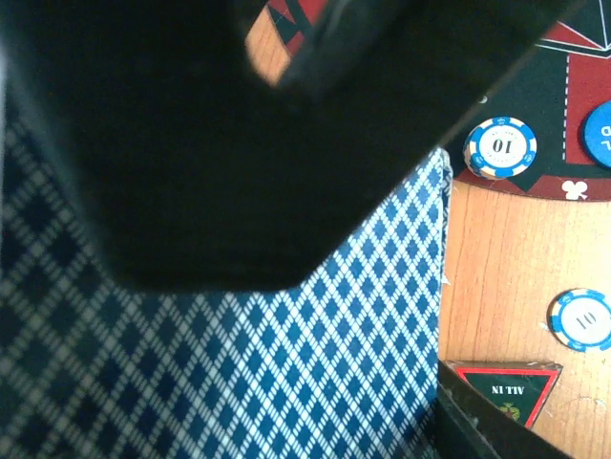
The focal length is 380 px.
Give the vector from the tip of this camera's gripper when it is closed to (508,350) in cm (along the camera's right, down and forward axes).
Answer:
(13.5, 4.4, 15.0)

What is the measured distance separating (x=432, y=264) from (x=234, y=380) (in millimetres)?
37

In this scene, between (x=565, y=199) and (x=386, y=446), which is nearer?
(x=386, y=446)

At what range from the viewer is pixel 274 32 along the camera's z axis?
30.2 centimetres

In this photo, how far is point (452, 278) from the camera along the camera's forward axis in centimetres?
25.6

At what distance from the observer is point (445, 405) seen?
0.064m

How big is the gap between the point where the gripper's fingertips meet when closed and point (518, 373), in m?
0.200

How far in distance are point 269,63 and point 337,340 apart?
0.950 feet

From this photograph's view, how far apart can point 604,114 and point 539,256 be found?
0.103m

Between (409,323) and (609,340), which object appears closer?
(409,323)

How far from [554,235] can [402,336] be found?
0.241 meters

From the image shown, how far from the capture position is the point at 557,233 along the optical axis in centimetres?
24.6

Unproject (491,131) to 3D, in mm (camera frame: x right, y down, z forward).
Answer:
(122, -64, 240)

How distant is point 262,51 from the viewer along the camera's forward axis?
303mm

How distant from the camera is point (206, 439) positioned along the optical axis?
4.7cm

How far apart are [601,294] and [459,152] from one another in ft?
0.417

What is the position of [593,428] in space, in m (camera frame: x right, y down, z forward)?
(0.181, 0.123, 0.230)

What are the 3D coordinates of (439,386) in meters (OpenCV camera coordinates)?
(0.025, 0.029, 0.068)

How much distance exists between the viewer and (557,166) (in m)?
0.249

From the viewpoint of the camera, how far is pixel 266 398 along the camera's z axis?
0.049 meters

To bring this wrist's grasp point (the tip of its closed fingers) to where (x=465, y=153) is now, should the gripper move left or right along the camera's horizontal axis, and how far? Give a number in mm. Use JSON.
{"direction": "right", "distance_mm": 108}

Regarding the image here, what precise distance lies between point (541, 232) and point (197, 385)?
0.267m

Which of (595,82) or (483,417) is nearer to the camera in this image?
(483,417)

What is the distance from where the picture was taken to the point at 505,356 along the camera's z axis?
245 millimetres

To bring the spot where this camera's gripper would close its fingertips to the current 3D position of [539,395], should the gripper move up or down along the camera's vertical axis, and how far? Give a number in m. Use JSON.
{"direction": "down", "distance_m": 0.067}
